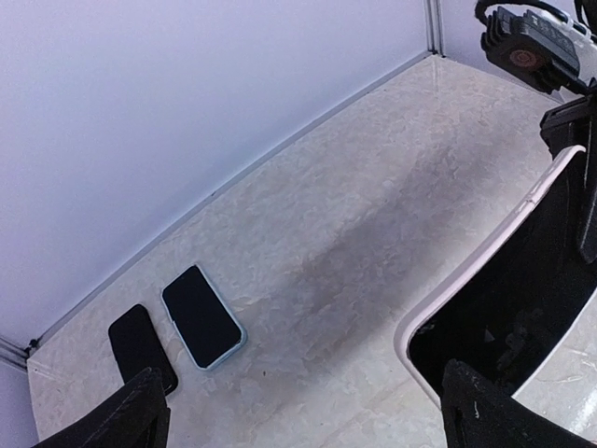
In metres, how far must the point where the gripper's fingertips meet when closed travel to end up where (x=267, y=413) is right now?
0.270

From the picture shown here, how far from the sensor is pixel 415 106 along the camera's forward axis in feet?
1.828

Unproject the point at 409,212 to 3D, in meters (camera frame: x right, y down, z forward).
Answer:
(0.147, -0.016, 0.423)

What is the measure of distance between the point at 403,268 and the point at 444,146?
9.06 inches

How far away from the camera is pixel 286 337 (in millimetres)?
366

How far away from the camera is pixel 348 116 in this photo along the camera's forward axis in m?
0.590

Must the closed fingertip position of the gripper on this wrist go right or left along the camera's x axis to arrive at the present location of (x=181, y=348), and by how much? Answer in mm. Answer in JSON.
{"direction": "left", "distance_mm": 155}

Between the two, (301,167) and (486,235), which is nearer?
(486,235)

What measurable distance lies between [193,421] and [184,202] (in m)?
0.372

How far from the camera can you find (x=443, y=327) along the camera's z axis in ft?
0.383

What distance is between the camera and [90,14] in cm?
30.7

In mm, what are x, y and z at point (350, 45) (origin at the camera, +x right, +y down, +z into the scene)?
(101, -358, 587)

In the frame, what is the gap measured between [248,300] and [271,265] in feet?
0.183

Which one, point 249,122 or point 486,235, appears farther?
point 249,122

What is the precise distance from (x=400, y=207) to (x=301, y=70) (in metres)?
0.318

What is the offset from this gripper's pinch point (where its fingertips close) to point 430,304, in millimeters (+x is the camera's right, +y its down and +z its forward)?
(49, -20, 24)

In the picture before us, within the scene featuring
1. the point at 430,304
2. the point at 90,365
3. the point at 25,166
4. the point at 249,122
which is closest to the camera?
the point at 430,304

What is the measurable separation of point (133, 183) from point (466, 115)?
0.577 meters

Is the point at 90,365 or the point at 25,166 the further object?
the point at 90,365

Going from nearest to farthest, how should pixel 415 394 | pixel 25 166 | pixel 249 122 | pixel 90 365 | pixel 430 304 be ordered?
pixel 430 304
pixel 415 394
pixel 25 166
pixel 90 365
pixel 249 122

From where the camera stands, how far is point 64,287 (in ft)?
1.603

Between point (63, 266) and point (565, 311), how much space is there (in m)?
0.644

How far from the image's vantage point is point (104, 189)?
1.505 feet

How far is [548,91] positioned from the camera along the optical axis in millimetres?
138

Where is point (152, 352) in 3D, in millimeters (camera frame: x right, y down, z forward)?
(-195, 169, 385)

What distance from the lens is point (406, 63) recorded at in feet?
2.268

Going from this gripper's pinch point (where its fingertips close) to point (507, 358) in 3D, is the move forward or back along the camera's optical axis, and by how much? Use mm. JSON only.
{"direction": "forward", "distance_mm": 26}
